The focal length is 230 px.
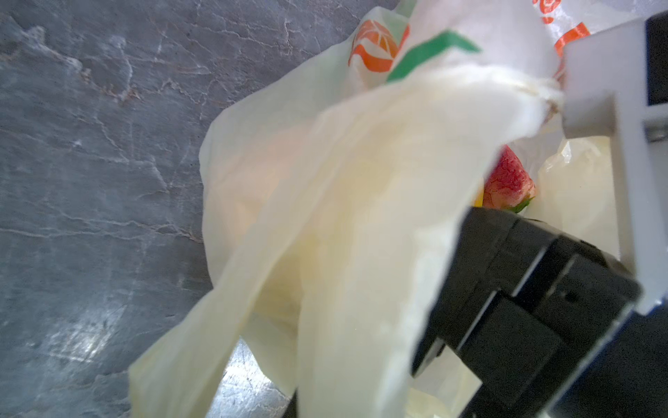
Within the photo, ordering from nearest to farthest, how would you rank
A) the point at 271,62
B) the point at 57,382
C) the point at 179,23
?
1. the point at 57,382
2. the point at 179,23
3. the point at 271,62

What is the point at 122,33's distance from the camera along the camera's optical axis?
108 millimetres

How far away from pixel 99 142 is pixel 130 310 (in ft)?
0.233

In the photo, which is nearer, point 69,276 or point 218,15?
point 69,276

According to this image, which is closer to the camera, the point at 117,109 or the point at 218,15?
the point at 117,109

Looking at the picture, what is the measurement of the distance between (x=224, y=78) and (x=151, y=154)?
0.053 meters

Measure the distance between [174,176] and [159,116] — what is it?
0.090 ft

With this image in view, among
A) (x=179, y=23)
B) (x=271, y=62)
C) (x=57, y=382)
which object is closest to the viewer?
(x=57, y=382)

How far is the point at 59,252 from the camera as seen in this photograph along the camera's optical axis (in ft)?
0.313

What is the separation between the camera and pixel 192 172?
120 millimetres

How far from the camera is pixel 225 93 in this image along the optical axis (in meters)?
0.129

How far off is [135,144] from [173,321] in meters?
0.081

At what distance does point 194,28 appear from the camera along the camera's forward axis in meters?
0.123

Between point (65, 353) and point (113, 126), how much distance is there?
90 millimetres

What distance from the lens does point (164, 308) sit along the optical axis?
112 millimetres

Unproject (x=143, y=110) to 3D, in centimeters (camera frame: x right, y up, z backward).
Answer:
(-9.0, 4.0, -11.1)

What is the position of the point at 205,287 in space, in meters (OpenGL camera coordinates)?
(-0.067, -0.042, -0.121)

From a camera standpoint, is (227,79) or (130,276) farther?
(227,79)

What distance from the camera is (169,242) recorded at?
114mm

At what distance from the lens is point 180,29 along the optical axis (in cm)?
11.9

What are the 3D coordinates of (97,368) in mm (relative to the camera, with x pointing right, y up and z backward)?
(-101, -67, -100)

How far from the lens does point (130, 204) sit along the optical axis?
10.7cm
